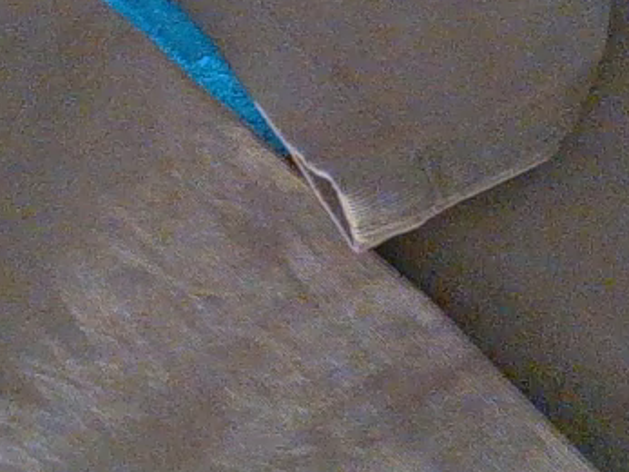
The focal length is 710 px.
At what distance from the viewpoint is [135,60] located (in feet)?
0.714

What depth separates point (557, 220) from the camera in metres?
0.172

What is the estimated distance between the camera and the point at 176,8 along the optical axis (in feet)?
0.699

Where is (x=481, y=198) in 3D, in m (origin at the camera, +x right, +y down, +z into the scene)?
(0.042, -0.009, 0.179)

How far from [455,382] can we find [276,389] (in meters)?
0.050

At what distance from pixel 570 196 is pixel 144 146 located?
0.123 meters

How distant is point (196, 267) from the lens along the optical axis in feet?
0.681

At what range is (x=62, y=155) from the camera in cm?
22.5

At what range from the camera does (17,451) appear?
22.6cm

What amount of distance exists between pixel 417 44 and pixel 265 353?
9.3 centimetres

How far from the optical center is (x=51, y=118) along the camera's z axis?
227 millimetres

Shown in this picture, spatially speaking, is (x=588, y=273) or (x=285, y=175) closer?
(x=588, y=273)

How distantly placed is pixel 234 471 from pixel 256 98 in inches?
4.19

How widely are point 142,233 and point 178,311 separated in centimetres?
2.6

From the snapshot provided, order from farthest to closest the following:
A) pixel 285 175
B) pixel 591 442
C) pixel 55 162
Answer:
1. pixel 55 162
2. pixel 285 175
3. pixel 591 442

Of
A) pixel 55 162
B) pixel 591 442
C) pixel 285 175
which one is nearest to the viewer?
pixel 591 442

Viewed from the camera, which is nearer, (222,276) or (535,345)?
(535,345)

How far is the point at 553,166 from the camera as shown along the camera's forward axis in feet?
0.567

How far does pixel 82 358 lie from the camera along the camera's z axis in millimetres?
220

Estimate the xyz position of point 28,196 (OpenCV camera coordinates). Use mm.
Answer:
(-92, -13, 228)

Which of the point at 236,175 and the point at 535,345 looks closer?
the point at 535,345

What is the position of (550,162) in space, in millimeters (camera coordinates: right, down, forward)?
(58, -18, 173)

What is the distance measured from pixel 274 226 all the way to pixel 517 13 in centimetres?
8.4
